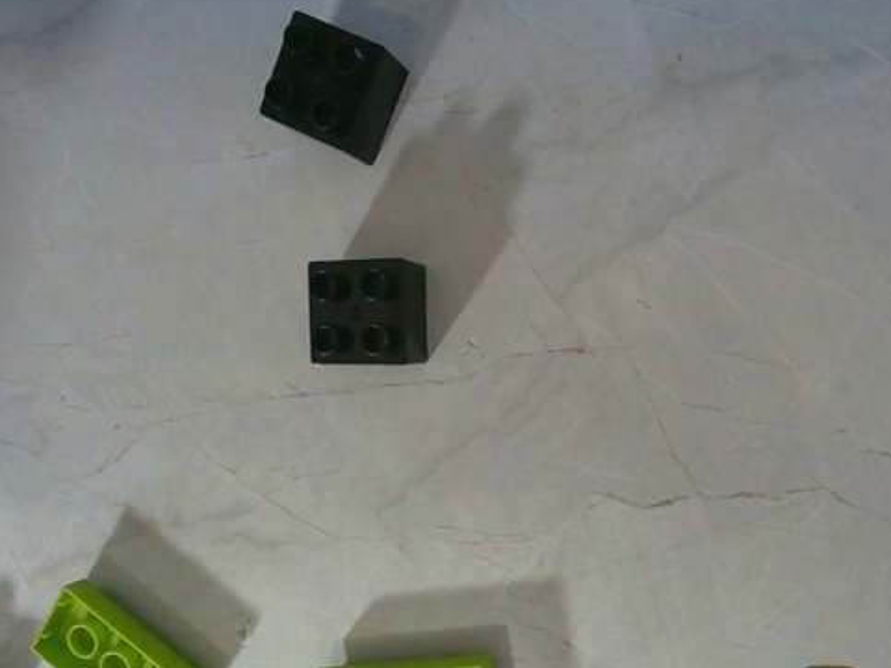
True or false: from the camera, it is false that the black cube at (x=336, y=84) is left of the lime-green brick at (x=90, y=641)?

true

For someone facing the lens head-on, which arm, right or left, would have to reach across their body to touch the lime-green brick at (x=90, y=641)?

left

